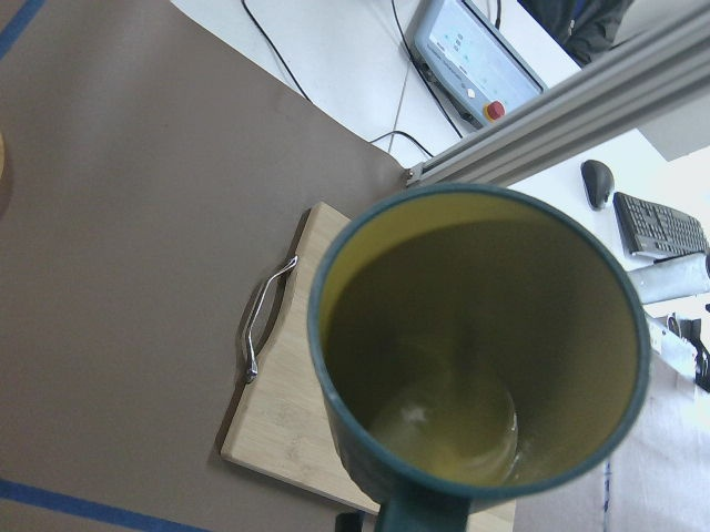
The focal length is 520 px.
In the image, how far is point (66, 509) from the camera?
1.047 feet

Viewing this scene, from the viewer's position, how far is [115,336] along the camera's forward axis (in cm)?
36.2

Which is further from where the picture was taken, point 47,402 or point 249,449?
point 249,449

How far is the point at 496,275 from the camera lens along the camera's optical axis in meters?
0.152

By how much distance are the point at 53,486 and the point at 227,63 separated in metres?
0.372

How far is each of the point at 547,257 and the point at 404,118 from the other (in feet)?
2.264

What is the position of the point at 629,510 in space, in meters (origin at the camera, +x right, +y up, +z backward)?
(0.376, -0.332, -0.706)

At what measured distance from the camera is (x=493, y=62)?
3.080 feet

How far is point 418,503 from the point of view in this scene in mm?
104

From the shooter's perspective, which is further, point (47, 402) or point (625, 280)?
point (47, 402)

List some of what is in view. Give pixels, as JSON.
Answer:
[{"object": "cup", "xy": [477, 366]}]

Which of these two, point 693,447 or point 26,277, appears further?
point 693,447

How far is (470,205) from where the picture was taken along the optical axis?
0.444 feet

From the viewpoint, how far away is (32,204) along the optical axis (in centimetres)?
35.2

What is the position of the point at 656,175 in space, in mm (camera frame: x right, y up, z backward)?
(782, 244, -1340)

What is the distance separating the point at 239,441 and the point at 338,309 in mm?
273

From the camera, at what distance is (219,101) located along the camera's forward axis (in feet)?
1.526

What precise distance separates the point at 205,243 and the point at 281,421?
6.14 inches
